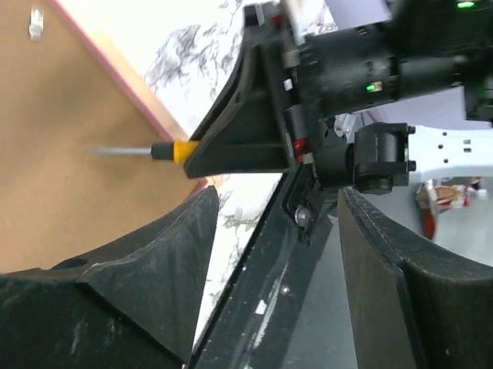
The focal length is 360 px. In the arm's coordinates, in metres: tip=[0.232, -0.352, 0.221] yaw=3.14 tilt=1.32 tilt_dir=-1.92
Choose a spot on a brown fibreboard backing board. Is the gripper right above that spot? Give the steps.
Brown fibreboard backing board: pixel (70, 200)
Spot straight below the gripper: (80, 222)
Offset right in the image ≈ -0.009 m
Offset up in the image ≈ 0.015 m
Image right, in the arm's axes = (cos(yaw), sin(yaw)) = (cos(3.14), sin(3.14)) = (-1.000, 0.002)
Image up, in the arm's axes = (-sin(yaw), cos(yaw)) = (-0.002, -1.000)
Move = offset right × image right + offset up × image up = -0.009 × (-1.000, 0.002) + 0.015 × (-0.002, -1.000) = (0.009, -0.015) m
Target = tip + move = (0.232, -0.352) + (0.009, -0.015) = (0.241, -0.367) m
Length of the move = √(0.009² + (-0.015)²) = 0.017 m
Lined up (within 0.02 m)? 0.017 < 0.02, so yes
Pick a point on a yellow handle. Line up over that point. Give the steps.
Yellow handle: pixel (184, 149)
Spot straight below the gripper: (80, 222)
Offset right in the image ≈ 0.036 m
Offset up in the image ≈ 0.051 m
Image right, in the arm's axes = (cos(yaw), sin(yaw)) = (cos(3.14), sin(3.14)) = (-1.000, 0.002)
Image up, in the arm's axes = (-sin(yaw), cos(yaw)) = (-0.002, -1.000)
Move = offset right × image right + offset up × image up = 0.036 × (-1.000, 0.002) + 0.051 × (-0.002, -1.000) = (-0.036, -0.051) m
Target = tip + move = (0.232, -0.352) + (-0.036, -0.051) = (0.196, -0.403) m
Length of the move = √((-0.036)² + (-0.051)²) = 0.062 m
Lined up before moving (within 0.02 m)? 0.062 ≥ 0.02, so no
